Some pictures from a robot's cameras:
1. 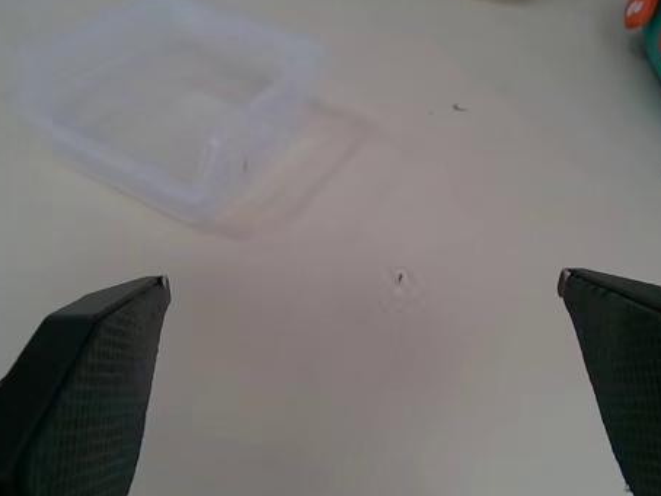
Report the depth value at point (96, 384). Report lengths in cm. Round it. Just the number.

7

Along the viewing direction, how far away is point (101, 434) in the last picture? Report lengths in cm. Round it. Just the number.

7

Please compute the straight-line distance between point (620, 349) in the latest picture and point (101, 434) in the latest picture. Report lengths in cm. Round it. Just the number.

7

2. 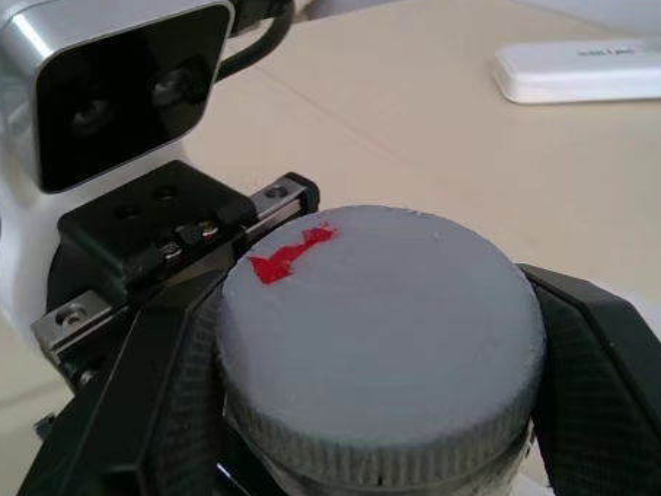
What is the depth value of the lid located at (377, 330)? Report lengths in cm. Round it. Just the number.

8

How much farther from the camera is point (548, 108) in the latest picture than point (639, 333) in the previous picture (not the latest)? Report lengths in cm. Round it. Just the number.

45

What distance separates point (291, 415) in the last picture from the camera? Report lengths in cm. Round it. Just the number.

7

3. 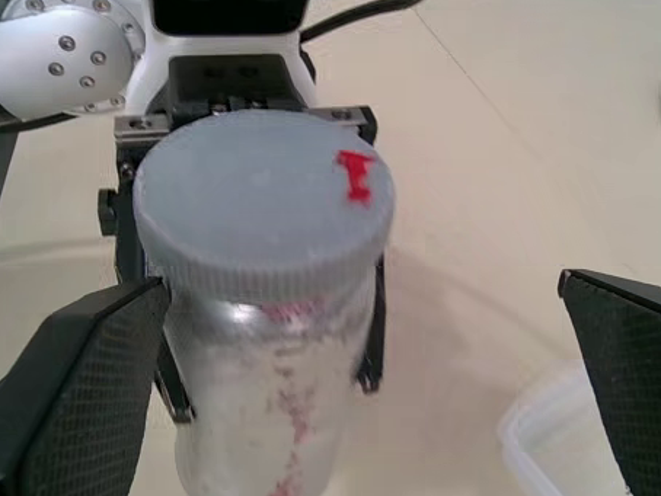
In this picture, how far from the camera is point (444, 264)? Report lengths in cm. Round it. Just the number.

36

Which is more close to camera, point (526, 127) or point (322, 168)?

point (322, 168)

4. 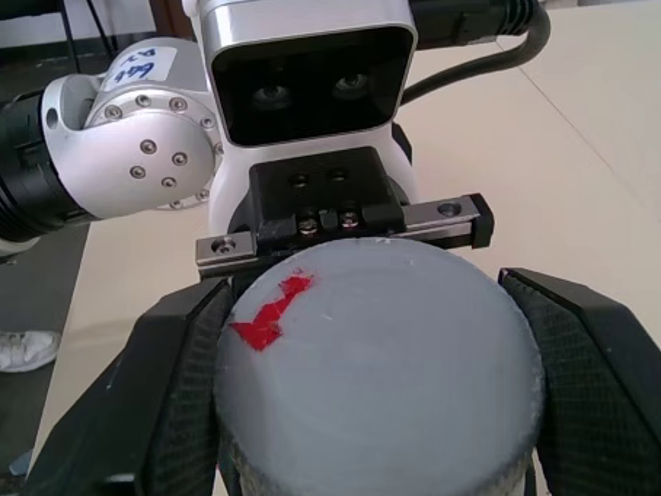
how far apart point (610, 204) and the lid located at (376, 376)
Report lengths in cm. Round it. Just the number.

39

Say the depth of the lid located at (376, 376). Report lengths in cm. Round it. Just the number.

8

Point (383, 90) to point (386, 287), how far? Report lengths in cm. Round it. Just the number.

6

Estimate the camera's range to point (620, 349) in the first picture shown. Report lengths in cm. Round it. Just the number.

9

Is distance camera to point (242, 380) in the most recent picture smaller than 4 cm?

no

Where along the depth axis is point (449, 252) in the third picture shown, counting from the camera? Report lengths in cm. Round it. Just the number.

37

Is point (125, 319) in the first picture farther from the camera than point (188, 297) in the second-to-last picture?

no

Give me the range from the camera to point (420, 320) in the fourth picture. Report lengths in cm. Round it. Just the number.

8

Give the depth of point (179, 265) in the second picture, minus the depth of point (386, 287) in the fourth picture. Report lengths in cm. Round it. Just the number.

4

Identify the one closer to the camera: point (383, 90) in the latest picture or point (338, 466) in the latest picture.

point (338, 466) in the latest picture

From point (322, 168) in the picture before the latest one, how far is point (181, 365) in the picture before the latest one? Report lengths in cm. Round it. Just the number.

5

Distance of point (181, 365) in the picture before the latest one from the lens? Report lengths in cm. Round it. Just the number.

12

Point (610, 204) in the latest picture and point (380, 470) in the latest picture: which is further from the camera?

point (610, 204) in the latest picture

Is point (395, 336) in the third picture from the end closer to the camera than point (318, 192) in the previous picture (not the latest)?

yes

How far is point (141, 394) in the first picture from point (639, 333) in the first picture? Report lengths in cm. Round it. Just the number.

7

